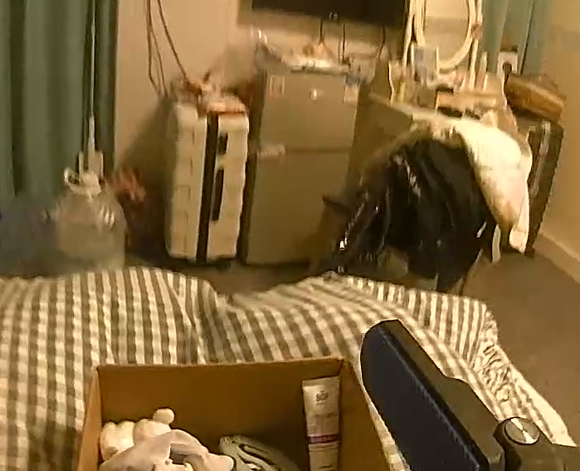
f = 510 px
(1) distance camera the surface at (353, 60)
A) 3.43m B) 2.21m
Solution: B)
(2) Tell me how far into the scene the surface at (272, 32) sits, measured from the camera.
A) 2.05m B) 1.03m
Solution: A)
(3) distance camera the surface at (19, 115)
A) 14.22m B) 3.73m C) 1.91m D) 7.28m
Solution: C)
